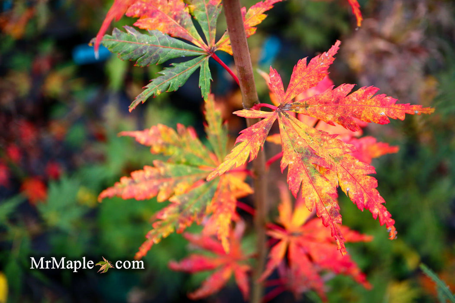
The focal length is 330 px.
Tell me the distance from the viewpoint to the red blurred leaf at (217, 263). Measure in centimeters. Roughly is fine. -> Approx. 19 centimeters
